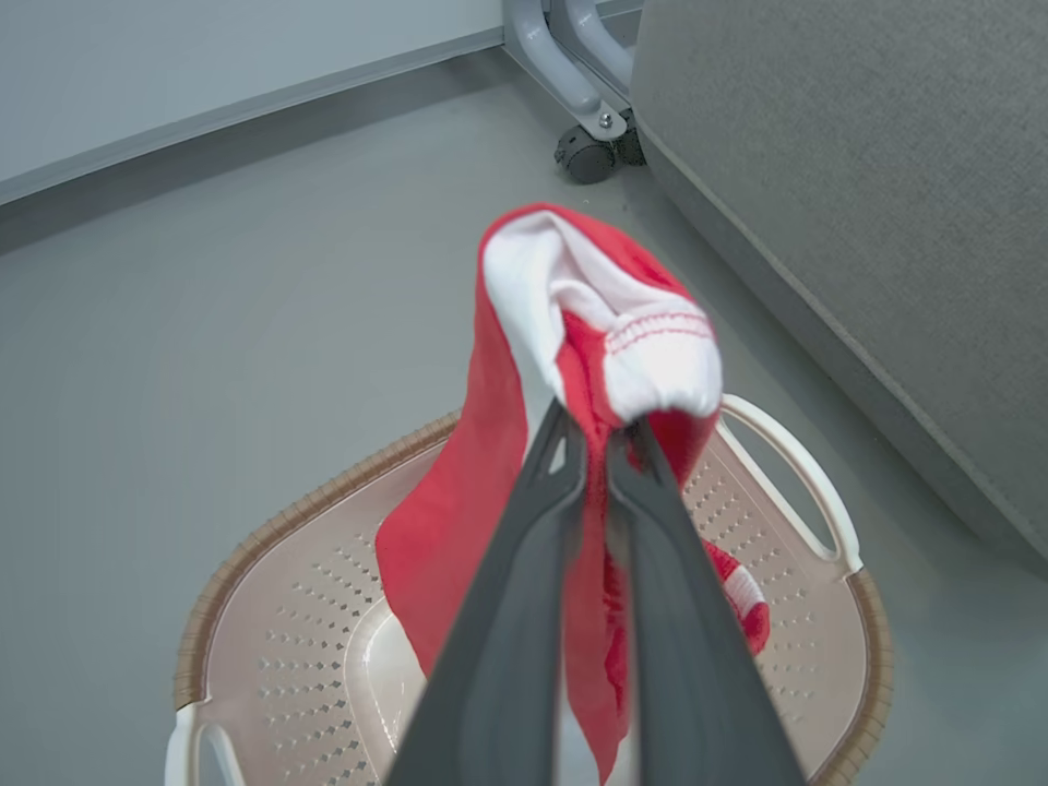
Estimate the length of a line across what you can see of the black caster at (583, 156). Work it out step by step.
Physical size: about 6.2 cm
Edges: (559, 142), (610, 173)
Size in pixels = sqrt((610 - 559)^2 + (173 - 142)^2) = 60 px
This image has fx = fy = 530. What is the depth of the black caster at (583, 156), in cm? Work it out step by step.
Depth = focal length * physical size / size in pixels = 530 * 6.2 / 60 = 54.8 cm
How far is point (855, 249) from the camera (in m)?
0.329
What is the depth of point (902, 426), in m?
0.371
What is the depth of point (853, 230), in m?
0.325
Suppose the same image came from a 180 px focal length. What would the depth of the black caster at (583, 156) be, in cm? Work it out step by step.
Depth = focal length * physical size / size in pixels = 180 * 6.2 / 60 = 18.6 cm
